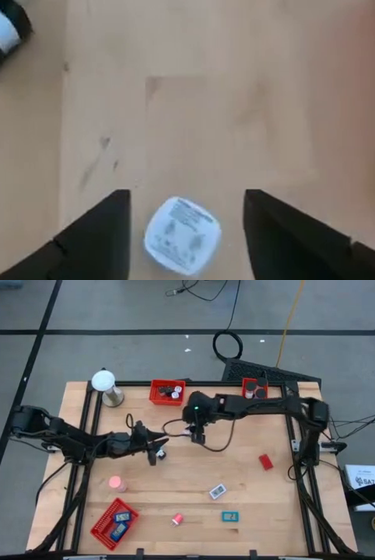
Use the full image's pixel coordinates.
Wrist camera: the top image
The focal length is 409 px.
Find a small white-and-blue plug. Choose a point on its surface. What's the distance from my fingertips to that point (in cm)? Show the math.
Where the fingertips would meet: pixel (187, 205), depth ≈ 10.9 cm
Small white-and-blue plug: pixel (182, 236), depth ≈ 17.5 cm
Ahead = object depth - fingertip depth = 17.5 - 10.9 = 6.6 cm
Right of the fingertips ≈ 0.4 cm
Down from the fingertips ≈ 2.5 cm
Distance = √(ahead² + right² + down²) = √(6.6² + 0.4² + 2.5²) = 7.1 cm
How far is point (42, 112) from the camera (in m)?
0.224
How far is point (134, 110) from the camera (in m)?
0.228
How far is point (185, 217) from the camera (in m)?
0.177
